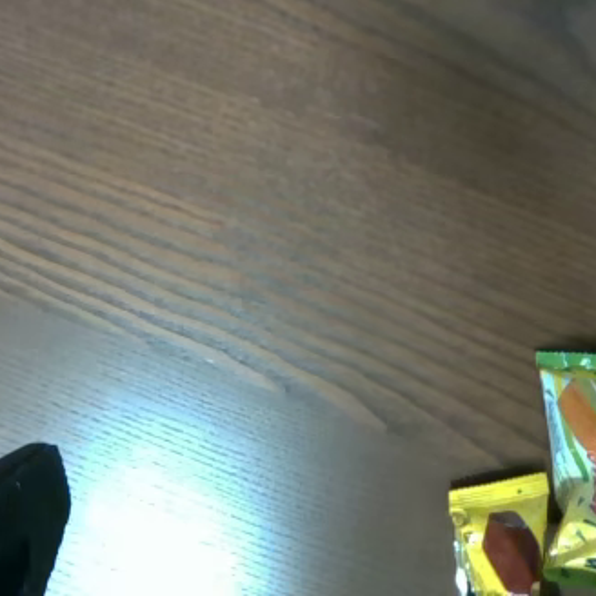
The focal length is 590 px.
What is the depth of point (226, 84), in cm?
32.1
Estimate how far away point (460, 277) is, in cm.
32.7
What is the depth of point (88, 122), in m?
0.317
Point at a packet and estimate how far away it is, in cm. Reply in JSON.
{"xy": [496, 507], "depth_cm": 31.5}
